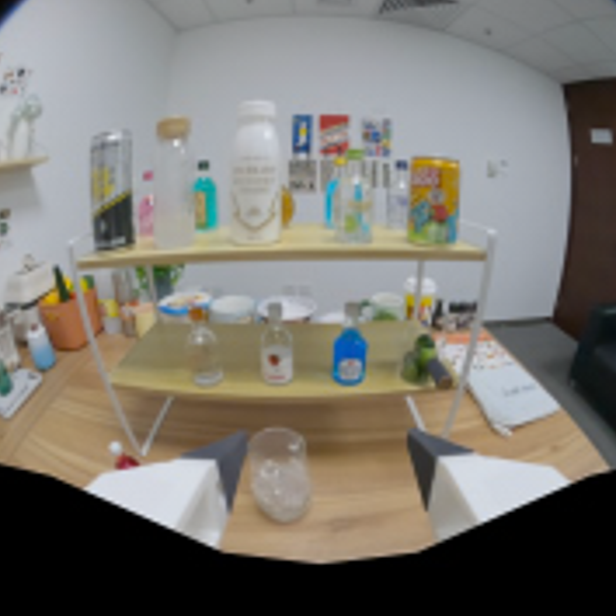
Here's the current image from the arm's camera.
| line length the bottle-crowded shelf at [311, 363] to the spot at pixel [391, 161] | 1.93 metres |
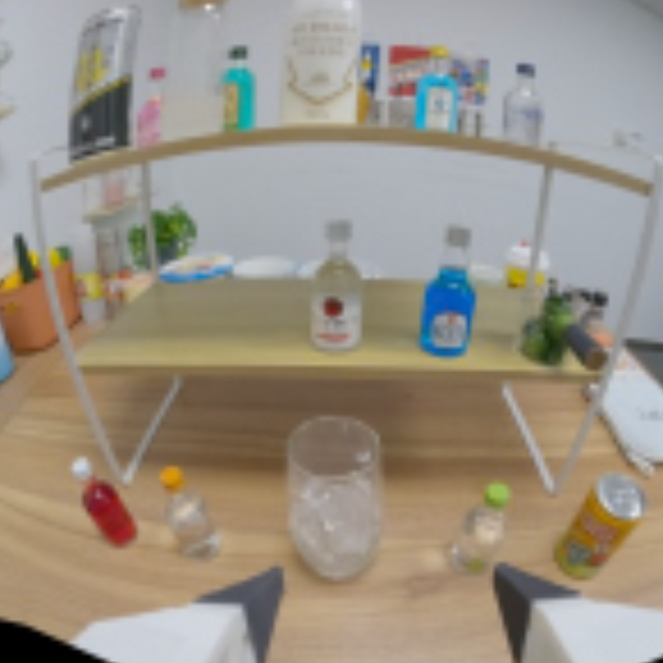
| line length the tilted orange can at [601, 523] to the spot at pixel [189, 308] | 0.43 metres |
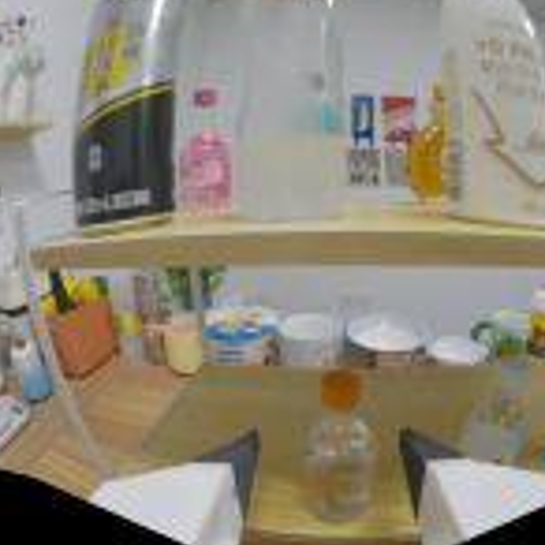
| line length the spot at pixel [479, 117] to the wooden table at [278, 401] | 0.27 metres |
